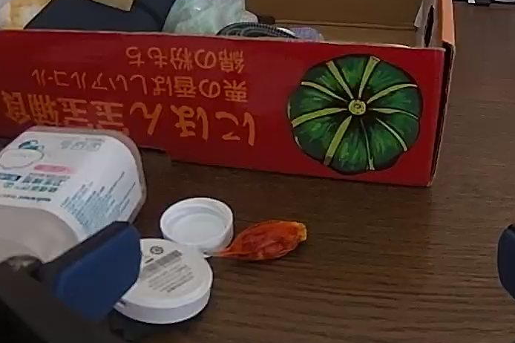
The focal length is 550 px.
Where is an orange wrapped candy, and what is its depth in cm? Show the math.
Pixel: (265, 240)
Edges: (224, 248), (307, 234)
Size in the image = sqrt((307 - 224)^2 + (248 - 234)^2) = 84 px
Actual size: about 3.3 cm
Depth = focal length * actual size / size in the image = 550 * 3.3 / 84 = 21.6 cm
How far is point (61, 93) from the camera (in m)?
0.269
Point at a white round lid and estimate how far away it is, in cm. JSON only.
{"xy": [167, 281], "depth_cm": 18.3}
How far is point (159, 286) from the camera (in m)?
0.179
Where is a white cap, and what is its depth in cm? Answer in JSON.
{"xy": [197, 225], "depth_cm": 21.9}
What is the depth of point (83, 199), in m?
0.183
